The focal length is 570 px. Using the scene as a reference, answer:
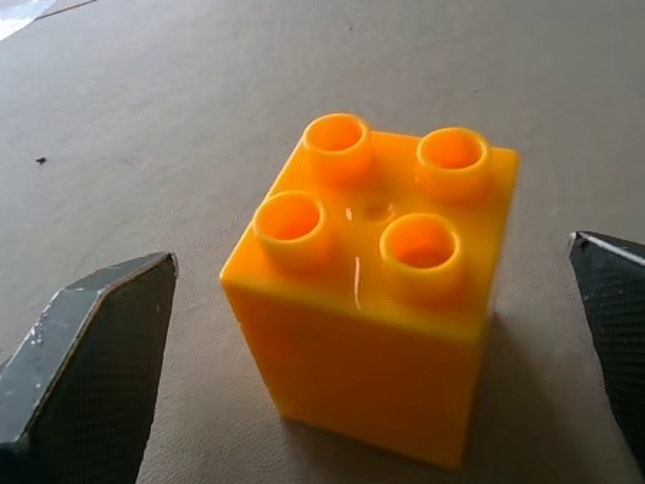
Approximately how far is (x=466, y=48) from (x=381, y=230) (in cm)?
10.7

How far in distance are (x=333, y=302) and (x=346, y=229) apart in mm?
12

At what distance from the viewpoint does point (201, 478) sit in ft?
0.315

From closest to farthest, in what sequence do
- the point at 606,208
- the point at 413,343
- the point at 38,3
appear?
the point at 413,343 → the point at 606,208 → the point at 38,3

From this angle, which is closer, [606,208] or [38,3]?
[606,208]

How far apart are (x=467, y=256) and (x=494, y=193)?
0.014 meters

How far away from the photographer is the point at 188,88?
179 millimetres

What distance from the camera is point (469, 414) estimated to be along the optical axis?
82 mm

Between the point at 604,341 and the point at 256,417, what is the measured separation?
0.194 ft

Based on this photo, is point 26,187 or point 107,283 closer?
point 107,283

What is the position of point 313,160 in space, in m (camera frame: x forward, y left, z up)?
(0.086, 0.001, 0.012)

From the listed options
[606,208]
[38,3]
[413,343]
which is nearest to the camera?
[413,343]

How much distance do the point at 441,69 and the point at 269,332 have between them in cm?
10.8

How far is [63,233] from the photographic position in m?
0.146

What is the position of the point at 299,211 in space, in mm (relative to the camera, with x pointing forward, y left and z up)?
(81, 3, 4)

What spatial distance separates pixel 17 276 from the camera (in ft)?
0.457

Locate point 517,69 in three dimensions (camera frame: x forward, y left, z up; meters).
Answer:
(0.155, -0.054, 0.047)

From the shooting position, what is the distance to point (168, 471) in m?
0.097

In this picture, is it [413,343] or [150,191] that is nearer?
[413,343]

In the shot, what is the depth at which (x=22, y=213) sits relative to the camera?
0.154m

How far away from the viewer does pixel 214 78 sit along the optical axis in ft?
0.591

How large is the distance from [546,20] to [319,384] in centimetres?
13.6

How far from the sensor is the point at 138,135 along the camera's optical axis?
167 millimetres
